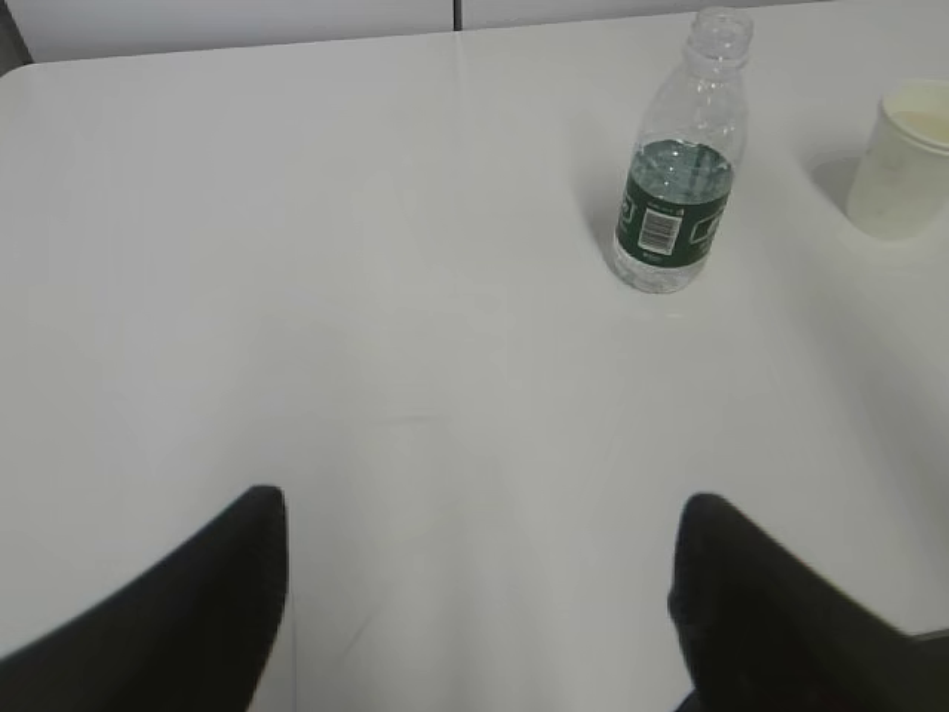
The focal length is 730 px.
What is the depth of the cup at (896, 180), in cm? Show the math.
Real size ≈ 9.6 cm
Edge pixels: (896, 88), (896, 239)
Apparent size = 239 - 88 = 151 px
Depth = focal length · real size / apparent size = 730 · 9.6 / 151 = 46.4 cm
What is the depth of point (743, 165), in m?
0.544
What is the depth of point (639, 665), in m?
0.321
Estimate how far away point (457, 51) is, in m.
0.660
